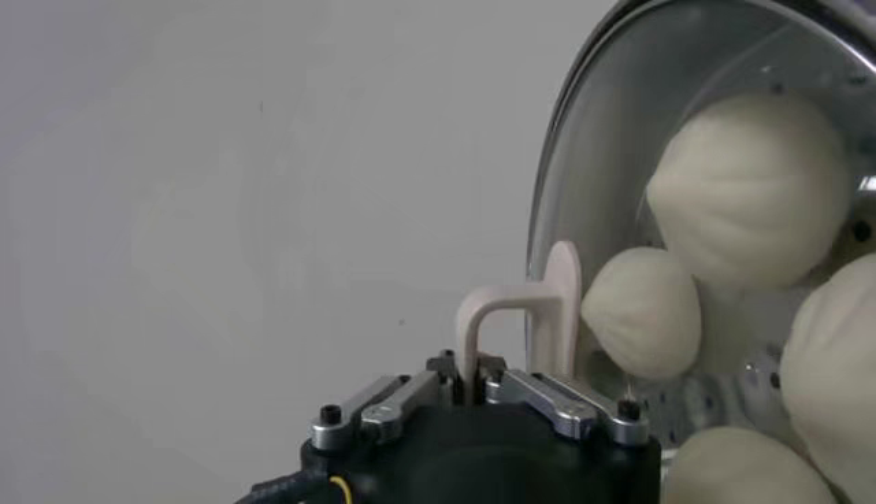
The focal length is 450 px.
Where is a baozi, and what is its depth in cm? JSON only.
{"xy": [749, 191], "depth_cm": 15.8}
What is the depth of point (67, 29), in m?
0.437
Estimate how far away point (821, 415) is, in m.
0.117
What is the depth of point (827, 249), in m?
0.162
